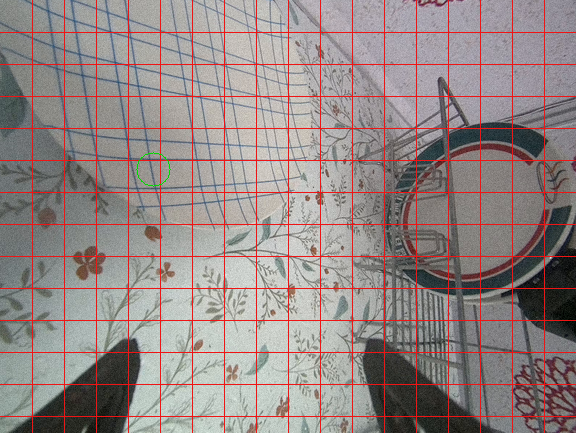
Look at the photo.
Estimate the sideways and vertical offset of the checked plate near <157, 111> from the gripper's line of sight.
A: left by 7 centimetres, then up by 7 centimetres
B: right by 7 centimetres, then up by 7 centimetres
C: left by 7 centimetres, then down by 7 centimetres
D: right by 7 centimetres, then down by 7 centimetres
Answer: A: left by 7 centimetres, then up by 7 centimetres
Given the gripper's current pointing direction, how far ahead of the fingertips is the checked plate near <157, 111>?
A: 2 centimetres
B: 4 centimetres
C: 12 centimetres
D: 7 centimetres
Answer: C: 12 centimetres
